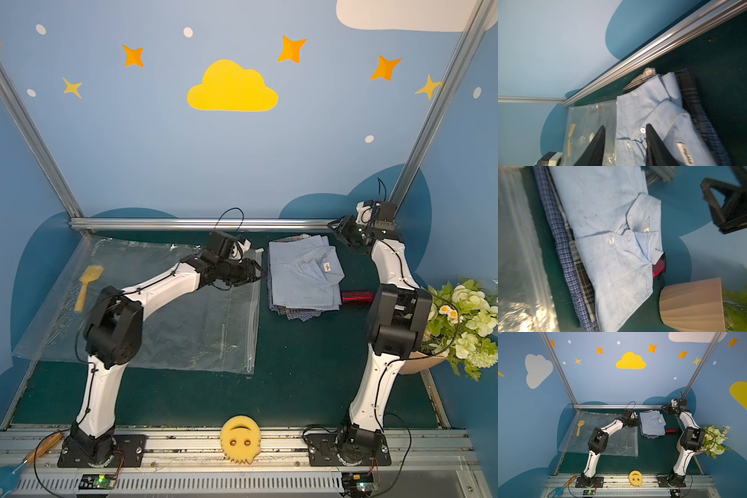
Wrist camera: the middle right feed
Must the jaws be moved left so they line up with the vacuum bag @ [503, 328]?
yep
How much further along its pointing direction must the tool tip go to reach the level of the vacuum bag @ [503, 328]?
approximately 0.026 metres
